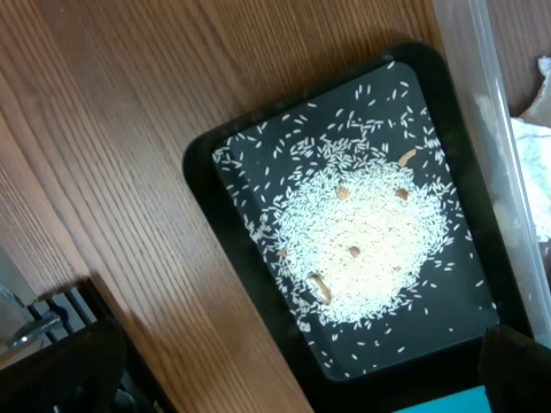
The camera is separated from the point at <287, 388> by 36 centimetres.
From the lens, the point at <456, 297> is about 31 centimetres away.
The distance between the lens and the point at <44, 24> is 29 centimetres.
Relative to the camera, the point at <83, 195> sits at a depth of 32 centimetres.
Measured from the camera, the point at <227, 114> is 29 centimetres away.
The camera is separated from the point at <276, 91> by 28 centimetres.
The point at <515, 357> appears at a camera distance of 8 centimetres.
